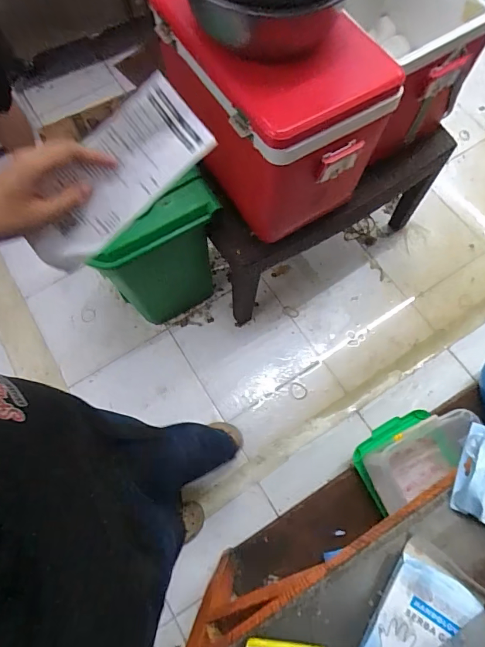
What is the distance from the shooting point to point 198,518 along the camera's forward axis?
4.088 feet

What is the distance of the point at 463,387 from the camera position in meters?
1.38

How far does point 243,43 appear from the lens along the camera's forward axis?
0.78 m

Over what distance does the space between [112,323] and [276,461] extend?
798mm

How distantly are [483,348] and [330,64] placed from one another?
1119 millimetres

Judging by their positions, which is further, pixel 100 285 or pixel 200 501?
pixel 100 285

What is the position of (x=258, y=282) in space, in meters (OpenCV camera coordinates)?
(0.062, -0.160, 1.568)

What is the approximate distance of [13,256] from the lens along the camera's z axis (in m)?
1.54

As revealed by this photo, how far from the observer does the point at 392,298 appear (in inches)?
60.50

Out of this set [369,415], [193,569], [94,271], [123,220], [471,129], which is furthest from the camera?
[471,129]

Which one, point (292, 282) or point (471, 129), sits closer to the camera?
point (292, 282)

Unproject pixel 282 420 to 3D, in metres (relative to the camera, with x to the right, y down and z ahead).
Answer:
(0.139, 0.337, 1.405)

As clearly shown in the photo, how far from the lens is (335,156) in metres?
0.82

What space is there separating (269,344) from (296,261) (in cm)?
36.0

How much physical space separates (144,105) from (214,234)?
75.1cm

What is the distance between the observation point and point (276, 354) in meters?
1.48

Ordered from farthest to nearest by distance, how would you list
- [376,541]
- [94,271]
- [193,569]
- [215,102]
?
[94,271] > [193,569] > [215,102] > [376,541]

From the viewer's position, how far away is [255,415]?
4.638 feet

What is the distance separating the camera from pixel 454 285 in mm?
1557

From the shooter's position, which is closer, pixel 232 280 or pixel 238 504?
pixel 238 504

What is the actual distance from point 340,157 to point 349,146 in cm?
2.6

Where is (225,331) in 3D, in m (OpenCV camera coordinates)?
(-0.062, 0.032, 1.513)

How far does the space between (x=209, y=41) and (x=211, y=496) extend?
48.74 inches
